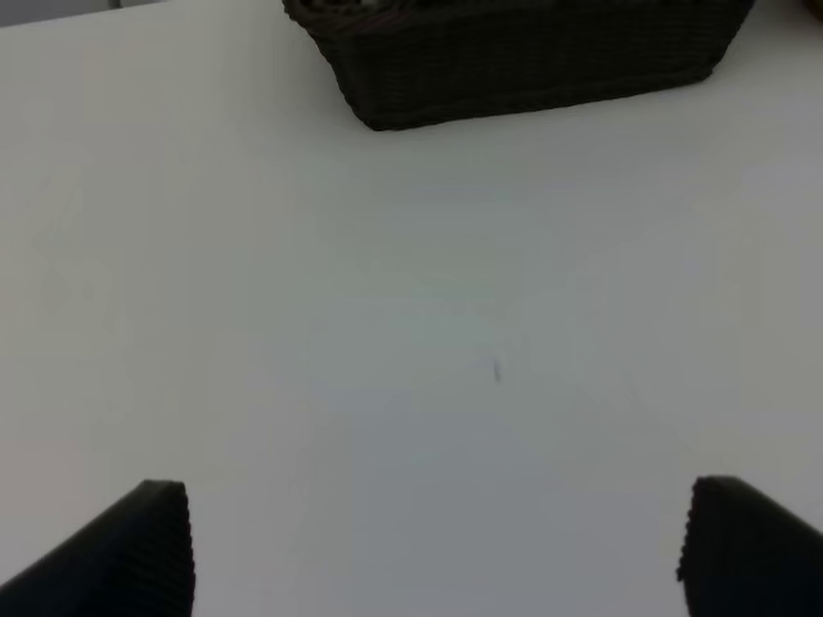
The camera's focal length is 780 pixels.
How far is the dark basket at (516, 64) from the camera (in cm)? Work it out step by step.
Real size: about 24.1 cm
Edge pixels: (331, 65), (716, 65)
Size in pixels = 716 - 331 = 385 px
Depth = focal length * real size / size in pixels = 780 * 24.1 / 385 = 48.8 cm
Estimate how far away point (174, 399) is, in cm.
41.2
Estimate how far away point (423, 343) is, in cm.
42.1
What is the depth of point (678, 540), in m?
0.35
